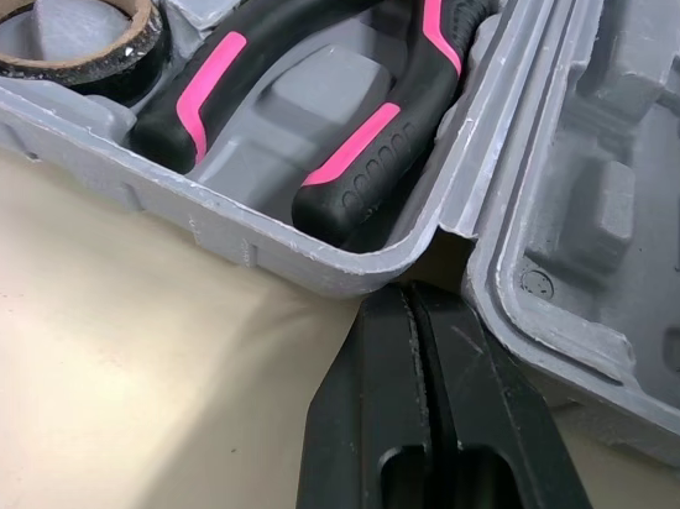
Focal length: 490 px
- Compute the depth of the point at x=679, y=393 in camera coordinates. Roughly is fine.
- Approx. 10 cm
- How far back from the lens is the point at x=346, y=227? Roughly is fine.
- Approx. 8 cm
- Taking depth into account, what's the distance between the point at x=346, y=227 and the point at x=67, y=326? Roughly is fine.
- Approx. 5 cm
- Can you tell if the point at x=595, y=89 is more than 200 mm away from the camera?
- No
